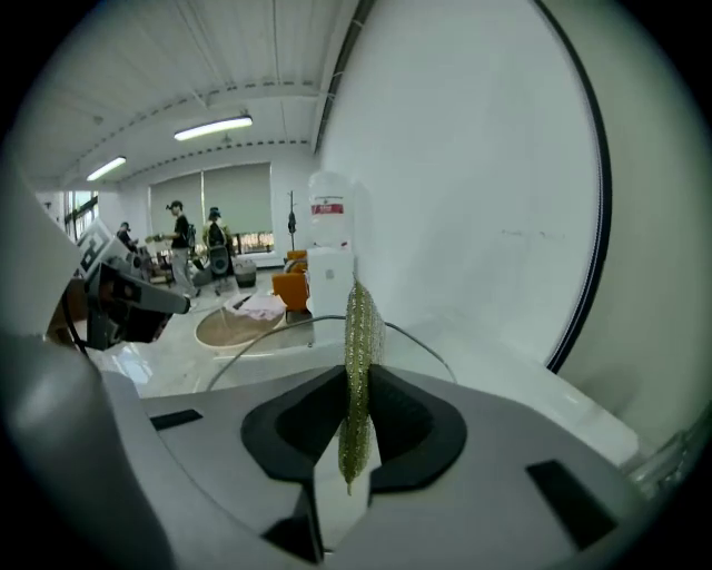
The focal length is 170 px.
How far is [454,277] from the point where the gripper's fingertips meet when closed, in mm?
357

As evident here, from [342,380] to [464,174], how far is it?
1.419 feet

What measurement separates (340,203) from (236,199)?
3624 mm

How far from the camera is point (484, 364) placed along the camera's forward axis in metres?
0.275

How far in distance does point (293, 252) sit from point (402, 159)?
9.160 feet

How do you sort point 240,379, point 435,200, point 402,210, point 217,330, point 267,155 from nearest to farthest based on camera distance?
point 240,379 → point 435,200 → point 402,210 → point 217,330 → point 267,155

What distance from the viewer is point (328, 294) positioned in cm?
107.9

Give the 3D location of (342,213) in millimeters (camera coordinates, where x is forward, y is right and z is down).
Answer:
(982, -100, -421)

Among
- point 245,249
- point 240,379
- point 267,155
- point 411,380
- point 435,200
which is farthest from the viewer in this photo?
point 245,249

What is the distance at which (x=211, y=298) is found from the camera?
2.306 meters

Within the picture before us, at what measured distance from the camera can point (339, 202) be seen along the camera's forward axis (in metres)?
0.954

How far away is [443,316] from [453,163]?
38.3 centimetres

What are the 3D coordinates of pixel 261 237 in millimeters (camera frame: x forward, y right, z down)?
(3570, -2265, -1042)

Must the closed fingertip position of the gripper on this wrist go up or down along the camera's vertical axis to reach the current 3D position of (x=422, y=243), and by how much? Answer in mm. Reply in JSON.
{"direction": "up", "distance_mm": 168}

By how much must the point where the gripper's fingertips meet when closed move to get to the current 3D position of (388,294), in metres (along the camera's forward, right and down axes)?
(0.596, 0.136, 0.000)

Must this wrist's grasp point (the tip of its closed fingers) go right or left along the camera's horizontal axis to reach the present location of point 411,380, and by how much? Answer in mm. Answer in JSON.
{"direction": "right", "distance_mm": 36}

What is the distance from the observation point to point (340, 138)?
1.273 meters

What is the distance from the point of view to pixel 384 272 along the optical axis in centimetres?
73.1

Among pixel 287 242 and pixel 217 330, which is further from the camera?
pixel 287 242

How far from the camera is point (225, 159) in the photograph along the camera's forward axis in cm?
258.3

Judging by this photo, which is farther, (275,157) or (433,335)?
(275,157)

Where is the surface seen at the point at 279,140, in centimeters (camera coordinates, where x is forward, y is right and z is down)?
(271.5, -164.9, -296.4)

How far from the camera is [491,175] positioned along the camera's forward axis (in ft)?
0.779

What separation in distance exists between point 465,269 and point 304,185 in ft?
12.546

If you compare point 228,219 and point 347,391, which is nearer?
point 347,391

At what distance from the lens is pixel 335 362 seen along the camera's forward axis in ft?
0.878

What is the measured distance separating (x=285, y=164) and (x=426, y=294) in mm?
4028
